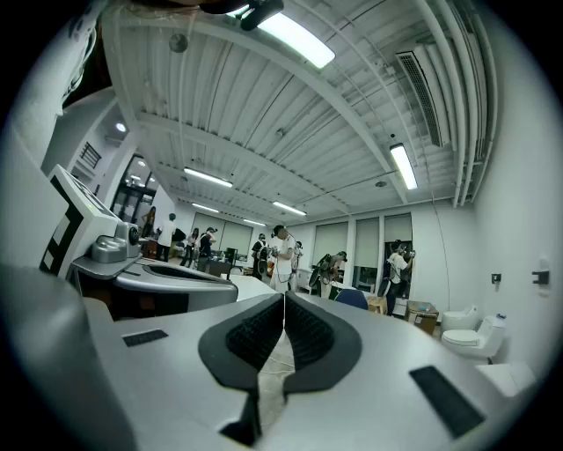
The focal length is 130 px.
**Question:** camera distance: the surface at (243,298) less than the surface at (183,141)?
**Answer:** Yep

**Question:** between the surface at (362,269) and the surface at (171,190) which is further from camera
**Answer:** The surface at (171,190)

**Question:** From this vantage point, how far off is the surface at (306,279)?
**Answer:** Approximately 430 centimetres

